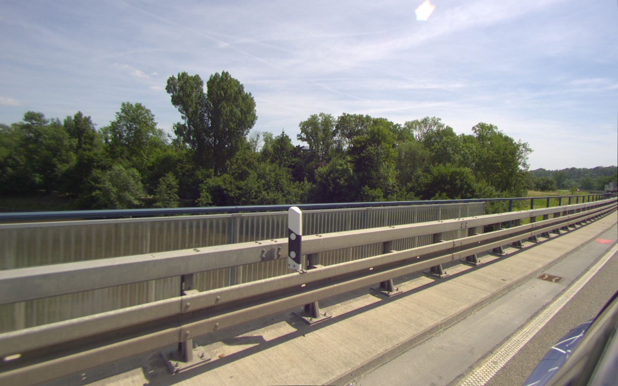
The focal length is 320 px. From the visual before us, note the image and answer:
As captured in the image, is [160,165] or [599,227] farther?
[160,165]

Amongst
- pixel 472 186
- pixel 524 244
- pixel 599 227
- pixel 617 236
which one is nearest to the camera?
pixel 524 244

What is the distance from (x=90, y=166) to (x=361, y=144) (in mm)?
66616

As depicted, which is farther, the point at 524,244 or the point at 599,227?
the point at 599,227

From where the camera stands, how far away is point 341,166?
6235 centimetres

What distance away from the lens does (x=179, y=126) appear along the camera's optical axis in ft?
262

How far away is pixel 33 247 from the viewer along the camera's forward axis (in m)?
2.54

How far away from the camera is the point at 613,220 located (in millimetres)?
14699

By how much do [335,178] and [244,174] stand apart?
22.7 meters

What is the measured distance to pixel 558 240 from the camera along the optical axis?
8.66 m

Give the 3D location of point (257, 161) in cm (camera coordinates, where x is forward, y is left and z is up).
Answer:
(7151, 1068, 596)

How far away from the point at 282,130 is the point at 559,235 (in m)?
73.1

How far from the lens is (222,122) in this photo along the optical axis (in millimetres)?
77812

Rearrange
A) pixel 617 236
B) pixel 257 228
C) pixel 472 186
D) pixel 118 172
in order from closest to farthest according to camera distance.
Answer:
pixel 617 236
pixel 472 186
pixel 257 228
pixel 118 172

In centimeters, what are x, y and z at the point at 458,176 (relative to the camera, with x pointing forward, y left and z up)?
(5447, -2613, 214)

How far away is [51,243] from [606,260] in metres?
9.67

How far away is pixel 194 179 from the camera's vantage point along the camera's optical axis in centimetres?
7523

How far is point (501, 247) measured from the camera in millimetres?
6791

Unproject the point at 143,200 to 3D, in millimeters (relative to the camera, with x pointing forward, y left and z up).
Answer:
(73871, 37353, -2474)

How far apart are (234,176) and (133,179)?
22154 millimetres

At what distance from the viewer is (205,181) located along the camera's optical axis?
72.6m

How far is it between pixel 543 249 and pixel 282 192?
6321 centimetres

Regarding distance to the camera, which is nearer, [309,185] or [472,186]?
[472,186]
